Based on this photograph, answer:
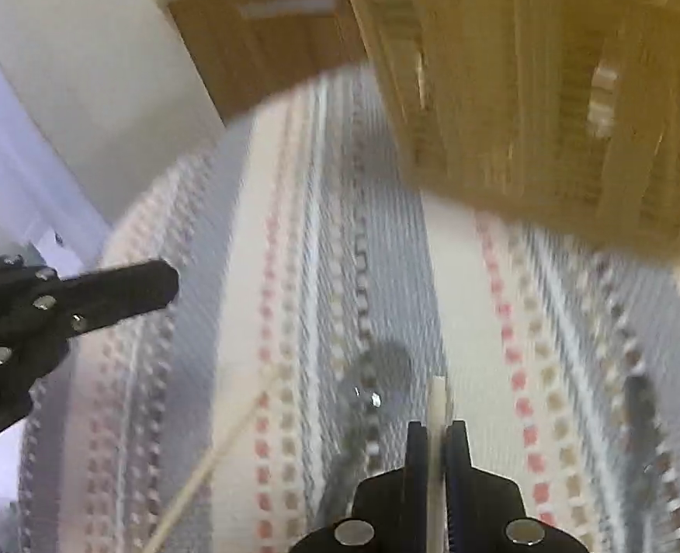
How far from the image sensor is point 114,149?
0.599 meters

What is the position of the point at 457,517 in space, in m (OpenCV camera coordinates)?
(0.021, 0.046, 0.081)

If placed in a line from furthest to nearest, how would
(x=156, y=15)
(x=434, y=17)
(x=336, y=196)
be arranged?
(x=156, y=15)
(x=336, y=196)
(x=434, y=17)

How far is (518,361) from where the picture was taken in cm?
20.2

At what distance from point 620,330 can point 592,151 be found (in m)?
0.085

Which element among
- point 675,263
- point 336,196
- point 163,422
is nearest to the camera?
point 675,263

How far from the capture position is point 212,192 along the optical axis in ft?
1.131

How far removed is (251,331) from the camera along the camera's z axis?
0.851 ft

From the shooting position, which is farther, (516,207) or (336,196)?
(336,196)

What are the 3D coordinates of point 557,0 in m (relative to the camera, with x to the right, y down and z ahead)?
(0.070, -0.099, 0.134)

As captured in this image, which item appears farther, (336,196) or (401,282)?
(336,196)

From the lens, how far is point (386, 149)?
1.028 ft

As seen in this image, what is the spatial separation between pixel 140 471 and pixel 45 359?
0.483ft

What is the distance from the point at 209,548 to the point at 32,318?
0.466ft

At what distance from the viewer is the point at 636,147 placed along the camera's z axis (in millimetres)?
165

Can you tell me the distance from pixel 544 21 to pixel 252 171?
24.0cm

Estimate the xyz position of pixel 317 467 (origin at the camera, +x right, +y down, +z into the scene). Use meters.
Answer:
(-0.013, 0.085, 0.204)

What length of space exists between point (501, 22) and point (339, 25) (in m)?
0.398

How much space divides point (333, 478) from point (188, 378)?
105mm

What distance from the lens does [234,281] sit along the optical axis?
28.4 cm

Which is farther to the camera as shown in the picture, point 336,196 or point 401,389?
point 336,196

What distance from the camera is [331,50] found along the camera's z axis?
21.12 inches

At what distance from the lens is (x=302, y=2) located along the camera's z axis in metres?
0.490
